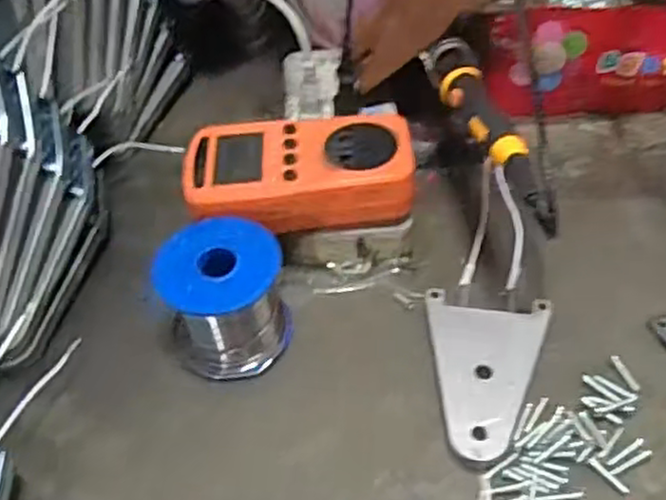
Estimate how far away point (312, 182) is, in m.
0.395
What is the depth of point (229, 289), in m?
0.354
